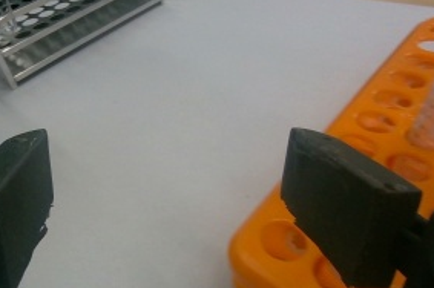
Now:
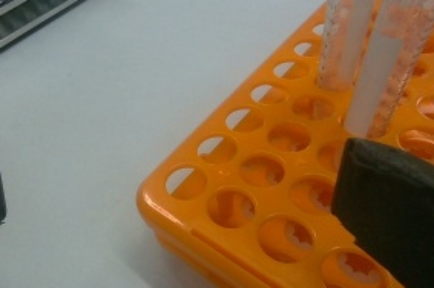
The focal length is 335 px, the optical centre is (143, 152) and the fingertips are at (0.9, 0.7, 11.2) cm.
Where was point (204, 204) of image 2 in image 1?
[309, 268]
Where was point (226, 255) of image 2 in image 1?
out of view
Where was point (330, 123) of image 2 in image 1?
[433, 186]
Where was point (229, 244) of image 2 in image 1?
out of view
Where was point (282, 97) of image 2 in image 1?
[373, 152]
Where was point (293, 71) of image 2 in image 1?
[379, 123]
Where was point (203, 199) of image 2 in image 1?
[307, 263]
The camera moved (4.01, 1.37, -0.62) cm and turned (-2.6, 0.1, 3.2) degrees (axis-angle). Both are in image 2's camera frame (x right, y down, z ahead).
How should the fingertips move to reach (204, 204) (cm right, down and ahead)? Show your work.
In image 1: (309, 268)
Lens distortion: small
Corrected for the turn = (309, 268) rotated by (2.6, -0.1, -3.2) degrees = (312, 242)
Disparity in x = 312 - 204 = 108 px
Pixels from centre = 312 - 143 = 169 px
Depth = (focal length × move right - pixels from centre × move ahead) / disparity = (335 × 4.01 - 169 × (-0.62)) / 108 = (1343.35 - (-104.78)) / 108 = 1448.13 / 108 = 13.4 cm
Right of the camera = (x - centre x) × depth / focal length = (204 - 143) × 13.4 / 335 = 2.4 cm
Down from the camera = (y - centre y) × depth / focal length = (204 - 152) × 13.4 / 335 = 2.1 cm
Offset = (right, down, depth) - fingertips = (2.4, 2.1, 13.4) - (0.9, 0.7, 11.2) = (1.5, 1.4, 2.2) cm
If I closed now, would that point be between the fingertips? no
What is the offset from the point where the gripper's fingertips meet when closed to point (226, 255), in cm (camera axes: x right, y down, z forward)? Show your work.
In image 1: out of view, so can't triangulate
Estimated depth ≈ 11.8 cm
Right of the camera = (x - centre x) × depth / focal length = (226 - 143) × 11.8 / 335 = 2.9 cm
Down from the camera = (y - centre y) × depth / focal length = (255 - 152) × 11.8 / 335 = 3.6 cm
Offset = (right, down, depth) - fingertips = (2.9, 3.6, 11.8) - (0.9, 0.7, 11.2) = (2.0, 2.9, 0.6) cm
If I closed now, would that point be between the fingertips? no
